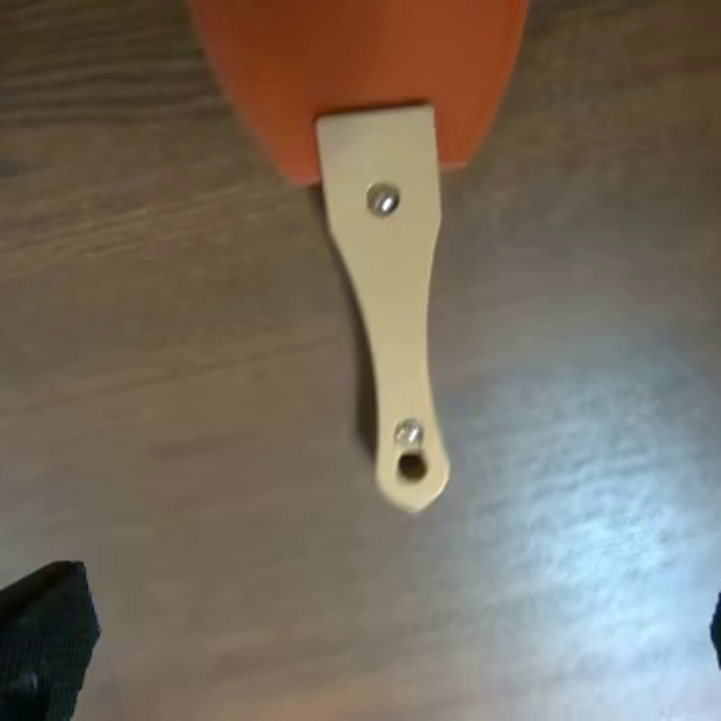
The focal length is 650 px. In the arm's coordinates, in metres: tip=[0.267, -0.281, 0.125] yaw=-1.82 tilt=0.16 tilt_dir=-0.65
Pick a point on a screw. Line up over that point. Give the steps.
Screw: at (383, 193)
Spot straight below the gripper: (375, 364)
Gap right in the picture ≈ 0.002 m
Gap up in the picture ≈ 0.053 m
Picture right, in the arm's axes = (cos(yaw), sin(yaw)) = (cos(-1.82), sin(-1.82)) = (-0.247, -0.969)
Picture up, in the arm's axes = (-sin(yaw), cos(yaw)) = (0.969, -0.247)
Move = gap right × picture right + gap up × picture up = 0.002 × (-0.247, -0.969) + 0.053 × (0.969, -0.247) = (0.051, -0.015) m
Target = tip + move = (0.267, -0.281) + (0.051, -0.015) = (0.318, -0.296) m
Length of the move = √(0.051² + (-0.015)²) = 0.053 m
Lined up to begin with (within 0.02 m)? 0.053 ≥ 0.02, so no
